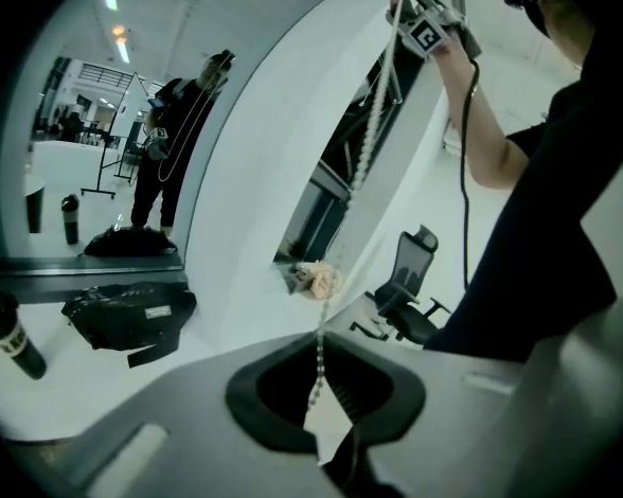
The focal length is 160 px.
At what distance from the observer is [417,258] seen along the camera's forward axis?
3.894 ft

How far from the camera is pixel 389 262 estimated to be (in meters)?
2.003

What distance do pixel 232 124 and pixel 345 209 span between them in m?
0.779

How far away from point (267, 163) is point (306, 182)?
8.6 cm

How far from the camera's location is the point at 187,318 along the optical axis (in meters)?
0.353

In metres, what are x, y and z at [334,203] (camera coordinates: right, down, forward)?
(0.150, -0.298, 1.022)

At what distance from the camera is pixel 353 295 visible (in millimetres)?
1610

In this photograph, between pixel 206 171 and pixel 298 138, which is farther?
pixel 206 171

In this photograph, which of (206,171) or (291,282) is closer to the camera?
(206,171)

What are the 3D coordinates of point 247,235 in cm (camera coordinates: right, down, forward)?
(-11.4, -2.4, 27.2)

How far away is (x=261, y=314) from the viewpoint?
1.889 feet

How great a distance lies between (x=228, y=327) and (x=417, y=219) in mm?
2315

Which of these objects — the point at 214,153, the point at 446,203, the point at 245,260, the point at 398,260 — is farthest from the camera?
the point at 446,203

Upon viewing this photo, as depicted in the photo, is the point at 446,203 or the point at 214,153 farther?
the point at 446,203

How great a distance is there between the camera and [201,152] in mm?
457

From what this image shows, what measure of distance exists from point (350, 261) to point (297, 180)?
0.776m

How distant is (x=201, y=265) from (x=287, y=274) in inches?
18.83

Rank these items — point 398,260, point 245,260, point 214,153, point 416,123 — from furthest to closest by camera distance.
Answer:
point 398,260
point 416,123
point 214,153
point 245,260

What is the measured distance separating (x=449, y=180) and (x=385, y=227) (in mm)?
1651

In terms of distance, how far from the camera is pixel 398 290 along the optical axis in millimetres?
928

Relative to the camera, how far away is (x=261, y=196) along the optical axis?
0.832ft

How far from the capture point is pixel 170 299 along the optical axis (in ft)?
1.050

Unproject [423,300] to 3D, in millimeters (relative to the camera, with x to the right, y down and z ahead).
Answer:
(1485, 677, 1801)
